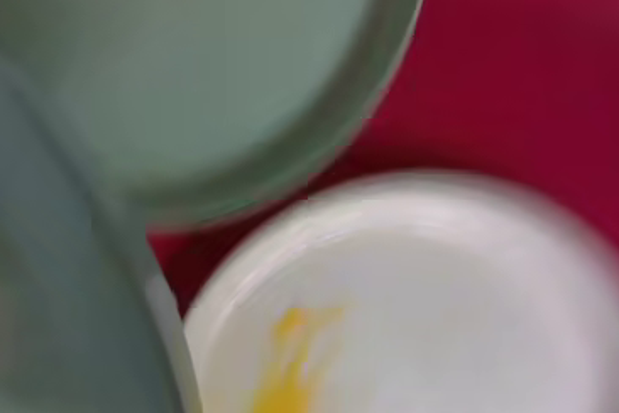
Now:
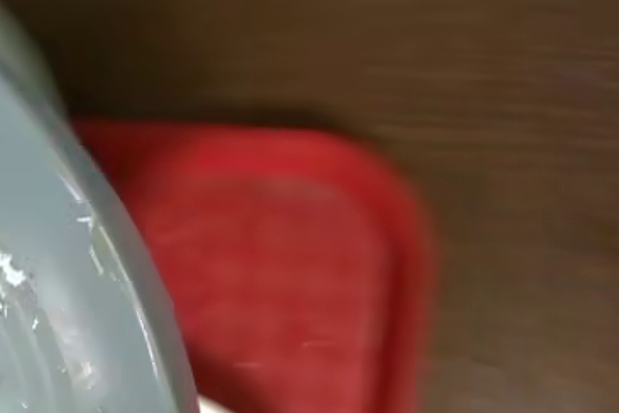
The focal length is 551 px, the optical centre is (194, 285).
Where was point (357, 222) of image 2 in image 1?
[618, 49]
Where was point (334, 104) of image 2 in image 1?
out of view
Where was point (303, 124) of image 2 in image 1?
out of view
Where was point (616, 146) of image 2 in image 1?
out of view
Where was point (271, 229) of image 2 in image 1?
[531, 52]
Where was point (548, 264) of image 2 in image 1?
out of view
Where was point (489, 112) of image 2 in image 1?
out of view
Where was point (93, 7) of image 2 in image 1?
out of view
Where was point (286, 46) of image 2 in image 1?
out of view
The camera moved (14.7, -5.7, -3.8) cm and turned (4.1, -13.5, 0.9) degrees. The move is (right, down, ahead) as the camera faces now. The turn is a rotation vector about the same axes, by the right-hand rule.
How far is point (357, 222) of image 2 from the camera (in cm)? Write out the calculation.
Match in image 1: (618, 49)
Lens distortion: small
Without the rotation = (618, 49) rotated by (-4.1, 13.5, -0.9) degrees = (850, 33)
Shift in x = 850 − 357 = 493 px
Pixels from centre = 850 − 194 = 656 px
Depth = (focal length × move right − pixels from centre × move ahead) / shift = (551 × 14.7 − 656 × (-3.8)) / 493 = (8099.7 − (-2492.8)) / 493 = 10592.5 / 493 = 21.5 cm
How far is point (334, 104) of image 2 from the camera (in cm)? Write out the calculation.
Match in image 1: out of view, so can't triangulate
Depth ≈ 21.5 cm
